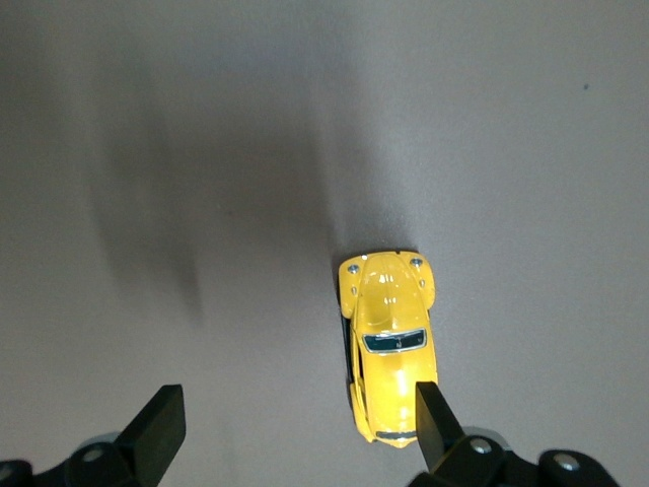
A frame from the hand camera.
Relative to the camera, point (76, 293) sits at a depth of 20.1 cm.
Point (306, 348) appears at a camera distance of 20.7 cm.
The depth at point (315, 338) is 20.6 cm.
Along the camera's viewing axis, point (287, 70) is 18.4 cm out.
